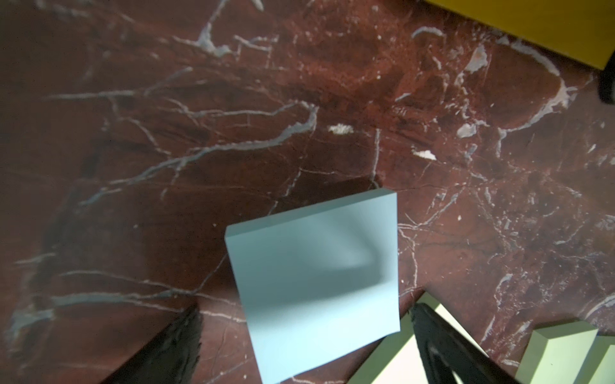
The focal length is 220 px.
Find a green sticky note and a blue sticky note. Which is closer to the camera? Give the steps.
Green sticky note: at (560, 344), depth ≈ 18.5 cm
Blue sticky note: at (315, 256), depth ≈ 9.1 cm
Compare the depths: 9.1 < 18.5
Answer: blue sticky note
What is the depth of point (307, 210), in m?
0.092
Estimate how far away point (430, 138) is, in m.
0.110
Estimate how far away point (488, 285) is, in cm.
15.3
